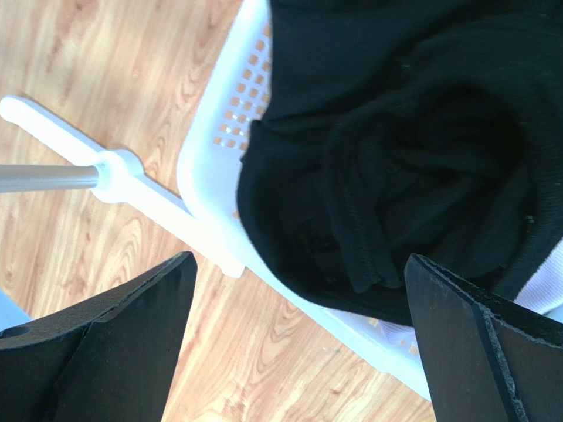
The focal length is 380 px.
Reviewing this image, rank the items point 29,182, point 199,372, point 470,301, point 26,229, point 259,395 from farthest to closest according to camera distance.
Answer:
point 26,229 > point 199,372 > point 259,395 > point 29,182 > point 470,301

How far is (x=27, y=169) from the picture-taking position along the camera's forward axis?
34.3 centimetres

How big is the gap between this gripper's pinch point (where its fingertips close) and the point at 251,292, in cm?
26.0

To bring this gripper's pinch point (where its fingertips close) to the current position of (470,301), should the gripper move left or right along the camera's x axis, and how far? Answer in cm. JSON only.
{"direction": "right", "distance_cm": 3.9}

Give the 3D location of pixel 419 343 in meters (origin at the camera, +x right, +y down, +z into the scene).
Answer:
(0.047, 0.045, 0.127)

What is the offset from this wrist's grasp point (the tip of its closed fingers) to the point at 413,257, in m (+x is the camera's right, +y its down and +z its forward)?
(0.040, -0.003, -0.013)

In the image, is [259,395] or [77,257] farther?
[77,257]

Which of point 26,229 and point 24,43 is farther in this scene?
point 26,229

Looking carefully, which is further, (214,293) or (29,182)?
(214,293)

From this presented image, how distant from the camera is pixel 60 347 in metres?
0.067

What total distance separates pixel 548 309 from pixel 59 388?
22.3 cm

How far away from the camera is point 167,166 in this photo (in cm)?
42.1

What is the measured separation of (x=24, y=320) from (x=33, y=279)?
3.78 inches

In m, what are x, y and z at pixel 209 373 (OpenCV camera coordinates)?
(-0.082, 0.186, 0.439)

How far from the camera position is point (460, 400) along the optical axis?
0.094 metres

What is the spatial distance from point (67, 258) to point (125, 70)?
0.258 meters

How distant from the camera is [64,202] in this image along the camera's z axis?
0.500 metres

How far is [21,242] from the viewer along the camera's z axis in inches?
21.64

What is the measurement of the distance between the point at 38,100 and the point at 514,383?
575 mm

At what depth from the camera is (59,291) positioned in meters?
0.531

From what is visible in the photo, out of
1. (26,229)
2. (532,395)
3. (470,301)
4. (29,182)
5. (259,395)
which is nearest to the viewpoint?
(532,395)

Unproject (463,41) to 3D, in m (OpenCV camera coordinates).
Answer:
(0.081, -0.076, 0.165)

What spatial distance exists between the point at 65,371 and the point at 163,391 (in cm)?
5.4

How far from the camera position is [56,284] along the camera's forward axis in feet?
1.742

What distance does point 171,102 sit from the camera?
0.408m

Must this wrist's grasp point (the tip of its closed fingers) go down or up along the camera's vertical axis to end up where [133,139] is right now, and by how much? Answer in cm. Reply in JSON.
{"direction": "up", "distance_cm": 10.1}

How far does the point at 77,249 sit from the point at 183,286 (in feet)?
1.420
